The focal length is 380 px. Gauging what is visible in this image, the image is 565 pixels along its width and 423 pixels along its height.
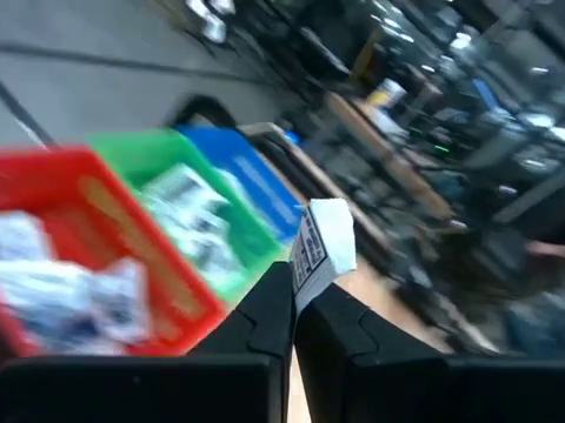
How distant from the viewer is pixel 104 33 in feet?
8.727

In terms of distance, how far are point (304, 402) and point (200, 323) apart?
14.1cm

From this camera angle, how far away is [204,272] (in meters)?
0.293

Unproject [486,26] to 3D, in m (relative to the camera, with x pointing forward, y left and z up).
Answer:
(3.808, -1.963, 1.790)

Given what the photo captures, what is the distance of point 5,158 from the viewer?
0.662 ft

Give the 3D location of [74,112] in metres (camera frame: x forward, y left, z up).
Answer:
(1.828, 1.037, 0.496)

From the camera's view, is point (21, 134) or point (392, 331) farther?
point (21, 134)

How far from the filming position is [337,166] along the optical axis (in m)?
3.310

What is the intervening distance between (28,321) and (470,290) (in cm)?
60.2

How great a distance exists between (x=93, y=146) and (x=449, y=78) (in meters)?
4.198

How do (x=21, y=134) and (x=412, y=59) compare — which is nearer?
(x=21, y=134)

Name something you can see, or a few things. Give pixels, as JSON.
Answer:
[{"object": "small white packet", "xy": [325, 246]}]

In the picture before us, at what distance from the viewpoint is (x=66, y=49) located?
2161mm

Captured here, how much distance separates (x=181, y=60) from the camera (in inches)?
133.04

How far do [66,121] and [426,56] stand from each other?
3.471 meters

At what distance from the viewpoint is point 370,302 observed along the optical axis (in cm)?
53.7

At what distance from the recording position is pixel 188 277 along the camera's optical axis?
9.65 inches

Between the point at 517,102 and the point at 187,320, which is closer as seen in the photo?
the point at 187,320
